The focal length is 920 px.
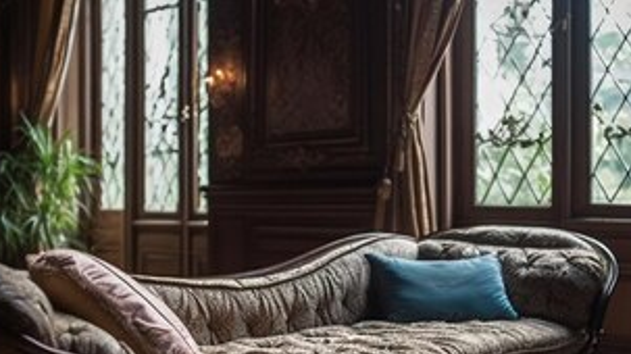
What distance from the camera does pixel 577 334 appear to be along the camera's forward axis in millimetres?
2708

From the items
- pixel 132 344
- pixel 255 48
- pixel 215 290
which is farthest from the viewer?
pixel 255 48

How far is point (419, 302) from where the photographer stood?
280 centimetres

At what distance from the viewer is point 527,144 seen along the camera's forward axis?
3.86 meters

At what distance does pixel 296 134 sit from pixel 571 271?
2.02m

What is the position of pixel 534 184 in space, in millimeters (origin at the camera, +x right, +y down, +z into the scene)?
(926, 30, 3850)

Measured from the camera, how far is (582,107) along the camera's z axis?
3.70m

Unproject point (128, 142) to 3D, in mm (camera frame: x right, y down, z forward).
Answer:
(-1153, -208, 5832)

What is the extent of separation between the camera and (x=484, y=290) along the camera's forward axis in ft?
9.15

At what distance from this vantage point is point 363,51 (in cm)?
424

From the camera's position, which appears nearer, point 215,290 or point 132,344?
point 132,344

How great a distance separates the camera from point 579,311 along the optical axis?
2720mm

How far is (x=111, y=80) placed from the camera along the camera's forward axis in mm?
6114

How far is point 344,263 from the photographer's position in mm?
2944

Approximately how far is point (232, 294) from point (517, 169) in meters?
1.75

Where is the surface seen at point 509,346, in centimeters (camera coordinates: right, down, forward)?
(53, 46, 247)

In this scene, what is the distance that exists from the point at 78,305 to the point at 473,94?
2.49 metres

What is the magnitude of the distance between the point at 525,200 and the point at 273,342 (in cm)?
178

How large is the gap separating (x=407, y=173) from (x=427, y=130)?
0.76ft

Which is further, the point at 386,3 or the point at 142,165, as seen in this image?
the point at 142,165

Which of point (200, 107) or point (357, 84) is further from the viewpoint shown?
point (200, 107)

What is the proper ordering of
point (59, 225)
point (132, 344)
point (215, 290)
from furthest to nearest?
point (59, 225) → point (215, 290) → point (132, 344)

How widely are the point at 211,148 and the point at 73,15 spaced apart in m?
1.62
